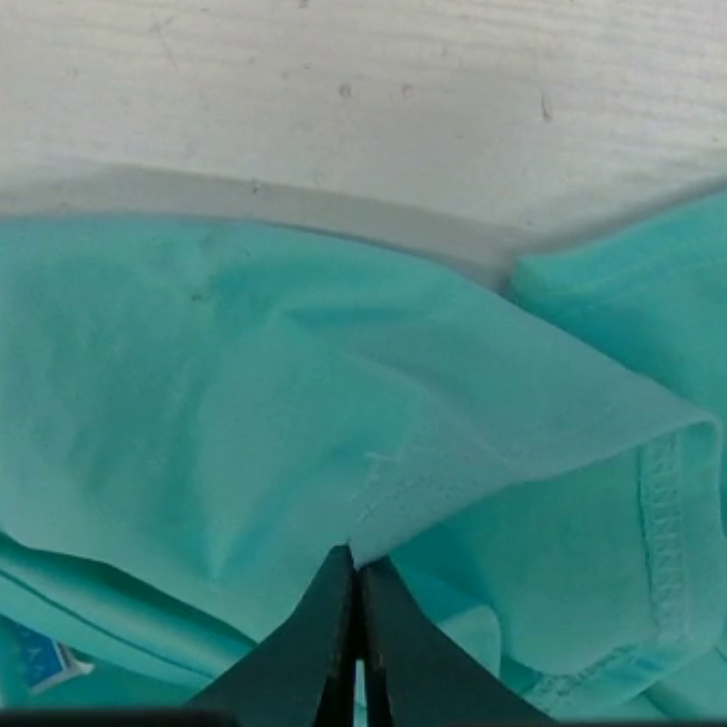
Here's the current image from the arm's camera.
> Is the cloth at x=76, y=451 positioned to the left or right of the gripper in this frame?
left
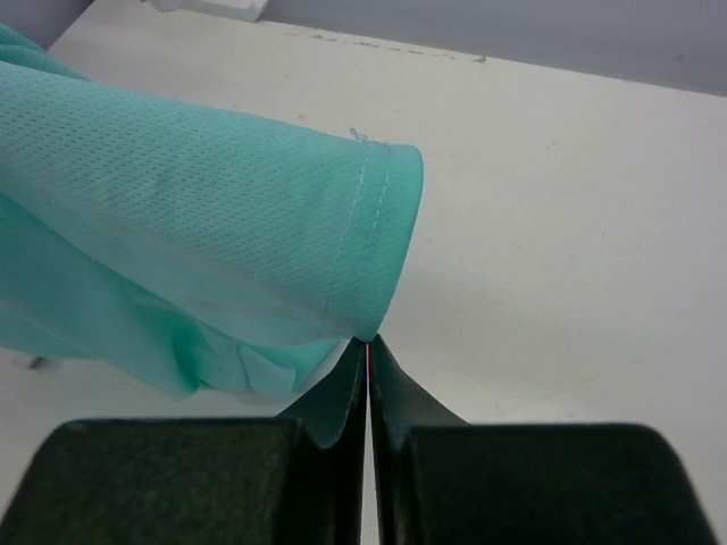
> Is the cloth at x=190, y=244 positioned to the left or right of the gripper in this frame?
left
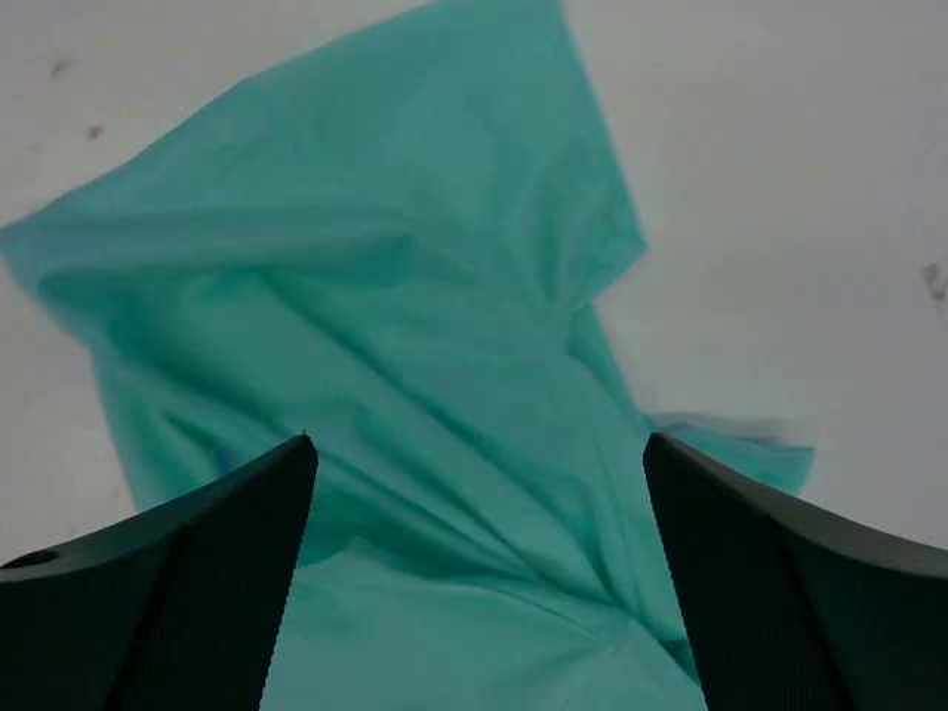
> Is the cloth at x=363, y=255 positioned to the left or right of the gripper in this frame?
left
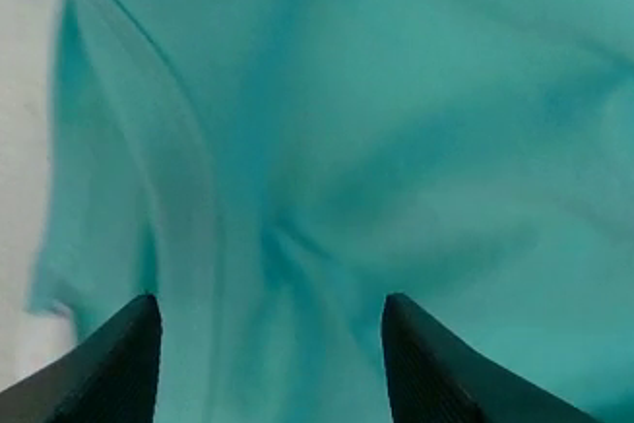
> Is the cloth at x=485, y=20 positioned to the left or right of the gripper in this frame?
right
